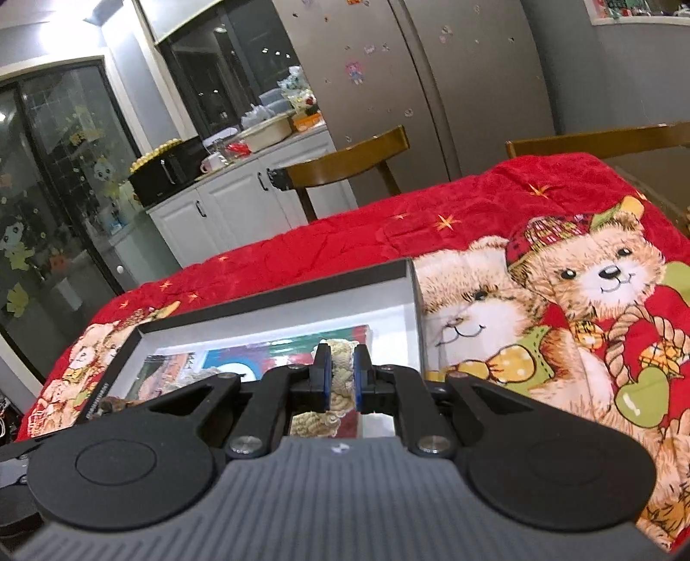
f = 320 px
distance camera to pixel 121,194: 181 centimeters
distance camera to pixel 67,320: 128 centimeters
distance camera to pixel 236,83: 182 centimeters
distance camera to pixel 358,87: 106 centimeters
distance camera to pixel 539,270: 22 centimeters
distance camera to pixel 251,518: 4 centimeters
